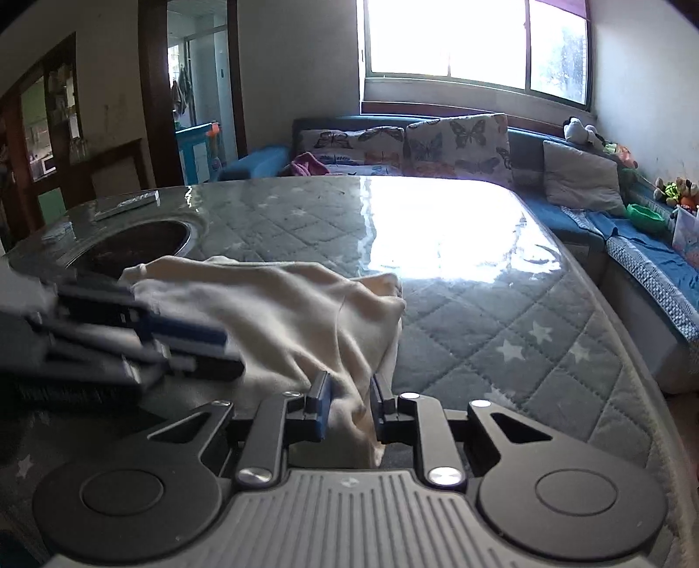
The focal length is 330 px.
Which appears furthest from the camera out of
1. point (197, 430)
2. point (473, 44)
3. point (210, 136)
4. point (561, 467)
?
point (210, 136)

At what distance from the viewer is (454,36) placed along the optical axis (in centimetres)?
188.8

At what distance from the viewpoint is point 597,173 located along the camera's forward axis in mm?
1463

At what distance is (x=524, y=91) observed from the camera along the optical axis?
2.036m

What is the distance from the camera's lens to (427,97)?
7.000 ft

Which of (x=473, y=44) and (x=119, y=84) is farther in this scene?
(x=473, y=44)

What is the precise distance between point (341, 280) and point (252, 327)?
8.5cm

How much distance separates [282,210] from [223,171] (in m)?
1.079

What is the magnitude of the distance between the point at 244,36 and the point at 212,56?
2443 millimetres

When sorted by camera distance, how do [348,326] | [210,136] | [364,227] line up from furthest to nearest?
[210,136] → [364,227] → [348,326]

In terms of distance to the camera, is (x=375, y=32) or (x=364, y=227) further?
(x=375, y=32)

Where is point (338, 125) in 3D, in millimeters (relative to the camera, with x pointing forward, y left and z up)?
(1743, 67, 1067)

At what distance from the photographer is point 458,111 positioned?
192.9 centimetres

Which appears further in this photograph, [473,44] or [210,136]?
[210,136]

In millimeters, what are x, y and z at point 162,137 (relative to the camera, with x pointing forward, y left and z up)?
(2046, 1511, 1330)

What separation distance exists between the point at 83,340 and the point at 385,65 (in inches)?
112.93

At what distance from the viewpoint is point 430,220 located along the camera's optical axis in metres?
0.399

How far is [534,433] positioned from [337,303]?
0.163m

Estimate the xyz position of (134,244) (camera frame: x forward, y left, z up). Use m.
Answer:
(0.401, 0.322, 0.086)

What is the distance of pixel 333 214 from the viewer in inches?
16.74

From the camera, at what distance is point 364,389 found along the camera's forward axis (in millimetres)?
149

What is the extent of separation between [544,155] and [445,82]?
1050mm

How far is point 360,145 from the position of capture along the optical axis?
1665 millimetres
